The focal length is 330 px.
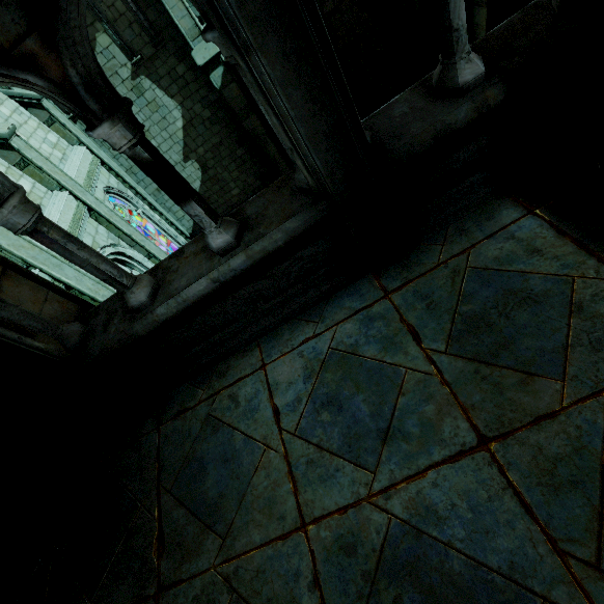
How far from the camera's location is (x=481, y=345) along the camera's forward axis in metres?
2.46

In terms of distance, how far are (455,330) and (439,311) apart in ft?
0.67

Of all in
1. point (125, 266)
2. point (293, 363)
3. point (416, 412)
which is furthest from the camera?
point (125, 266)

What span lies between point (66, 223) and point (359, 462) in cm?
935

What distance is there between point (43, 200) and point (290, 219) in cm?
906

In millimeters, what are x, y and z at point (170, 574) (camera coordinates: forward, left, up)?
(2685, 1049, -2171)

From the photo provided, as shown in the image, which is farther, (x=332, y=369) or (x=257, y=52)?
(x=332, y=369)

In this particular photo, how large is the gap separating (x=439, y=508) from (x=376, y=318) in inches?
56.7

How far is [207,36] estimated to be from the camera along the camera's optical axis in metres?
1.87

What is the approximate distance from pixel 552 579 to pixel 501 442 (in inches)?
25.6

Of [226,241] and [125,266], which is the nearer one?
[226,241]

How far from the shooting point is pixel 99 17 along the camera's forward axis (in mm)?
9456

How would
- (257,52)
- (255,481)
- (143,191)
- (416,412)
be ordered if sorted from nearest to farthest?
1. (257,52)
2. (416,412)
3. (255,481)
4. (143,191)

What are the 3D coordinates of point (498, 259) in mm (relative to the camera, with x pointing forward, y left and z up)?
(2721, -1596, 343)

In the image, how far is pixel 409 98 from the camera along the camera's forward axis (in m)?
2.76

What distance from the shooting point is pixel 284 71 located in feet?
5.93

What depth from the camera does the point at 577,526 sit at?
5.91 feet

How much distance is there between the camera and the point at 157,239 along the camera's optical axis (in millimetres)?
13004

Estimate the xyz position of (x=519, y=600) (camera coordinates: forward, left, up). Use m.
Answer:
(1.77, -1.12, -1.53)

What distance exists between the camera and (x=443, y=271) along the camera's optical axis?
114 inches

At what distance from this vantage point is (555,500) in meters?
1.89

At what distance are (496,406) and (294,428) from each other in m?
1.52

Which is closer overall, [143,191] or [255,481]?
[255,481]
